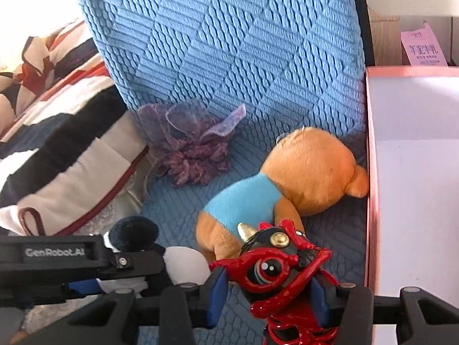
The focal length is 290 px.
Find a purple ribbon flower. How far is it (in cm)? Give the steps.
Location: (192, 147)
Edge pixels: (191, 101), (196, 184)
Span in the image = sqrt((196 - 191)^2 + (184 - 101)^2) = 83 px
Real span ≈ 12.7 cm
Depth = focal length * real span / span in the image = 290 * 12.7 / 83 = 44.4 cm
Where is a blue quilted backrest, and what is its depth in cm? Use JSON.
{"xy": [228, 36], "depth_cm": 31.0}
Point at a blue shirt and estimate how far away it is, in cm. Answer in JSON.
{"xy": [280, 190], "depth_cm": 31.3}
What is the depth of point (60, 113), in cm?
40.8
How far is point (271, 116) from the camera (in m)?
0.39
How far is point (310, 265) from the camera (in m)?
0.12
